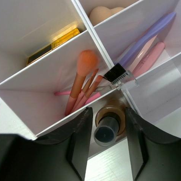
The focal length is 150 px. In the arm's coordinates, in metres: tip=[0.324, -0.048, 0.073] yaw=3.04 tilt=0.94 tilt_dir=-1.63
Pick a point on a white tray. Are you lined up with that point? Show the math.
White tray: at (98, 45)
Spot straight below the gripper: (108, 110)
Error right in the picture ≈ -0.005 m
Error up in the picture ≈ 0.054 m
Picture right, in the arm's axes = (cos(yaw), sin(yaw)) = (cos(3.04), sin(3.04)) = (-0.995, 0.101)
Picture up, in the arm's axes = (-sin(yaw), cos(yaw)) = (-0.101, -0.995)
Move = error right × picture right + error up × picture up = -0.005 × (-0.995, 0.101) + 0.054 × (-0.101, -0.995) = (0.000, -0.054) m
Goal = tip + move = (0.324, -0.048) + (0.000, -0.054) = (0.324, -0.102) m
Length of the move = √(0.000² + (-0.054)²) = 0.054 m
Lined up (within 0.02 m)? 0.054 ≥ 0.02, so no
